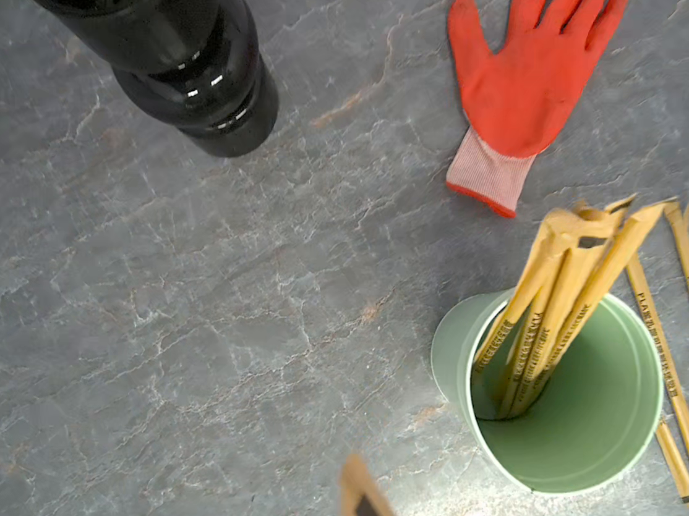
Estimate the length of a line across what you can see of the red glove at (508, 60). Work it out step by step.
Real size ≈ 12.6 cm
Endpoints: (448, 28), (578, 98)
Size in the image = sqrt((578 - 448)^2 + (98 - 28)^2) = 148 px
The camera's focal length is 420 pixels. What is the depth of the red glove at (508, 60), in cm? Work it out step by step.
Distance from the camera = focal length * real size / size in the image = 420 * 12.6 / 148 = 35.8 cm
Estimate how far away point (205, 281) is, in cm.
38.3
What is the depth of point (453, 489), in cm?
37.6
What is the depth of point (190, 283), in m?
0.384
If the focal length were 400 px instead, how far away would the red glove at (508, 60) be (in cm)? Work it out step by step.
Distance from the camera = focal length * real size / size in the image = 400 * 12.6 / 148 = 34.1 cm
